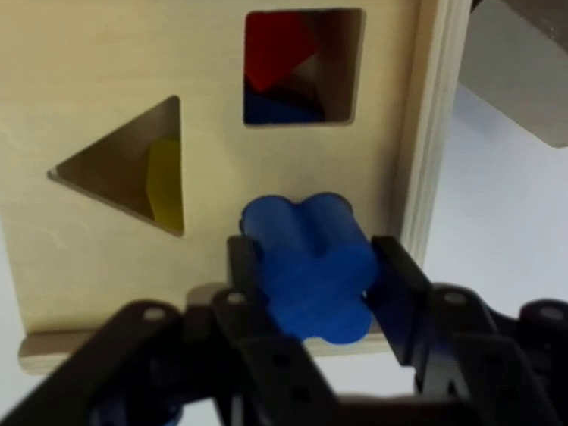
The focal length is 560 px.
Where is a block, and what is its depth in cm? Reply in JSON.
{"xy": [310, 269], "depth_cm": 15.4}
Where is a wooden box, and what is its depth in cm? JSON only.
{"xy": [83, 35], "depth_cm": 15.1}
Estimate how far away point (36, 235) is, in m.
0.178
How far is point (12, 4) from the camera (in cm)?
14.5
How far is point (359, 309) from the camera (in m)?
0.162
